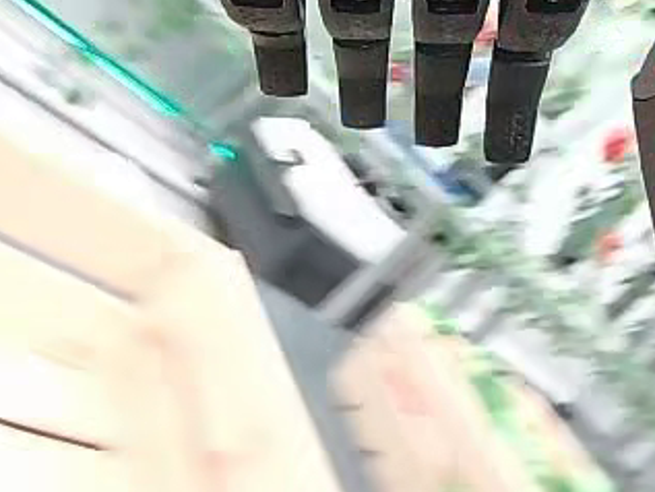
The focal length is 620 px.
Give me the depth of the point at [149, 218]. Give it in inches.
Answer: roughly 17.9 in
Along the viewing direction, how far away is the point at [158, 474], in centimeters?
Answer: roughly 38.7 cm
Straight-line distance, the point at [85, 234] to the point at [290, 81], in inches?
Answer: roughly 12.8 in
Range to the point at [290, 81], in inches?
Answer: roughly 6.0 in
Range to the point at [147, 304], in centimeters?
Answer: roughly 45.7 cm
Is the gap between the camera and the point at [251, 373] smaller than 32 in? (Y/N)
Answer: Y
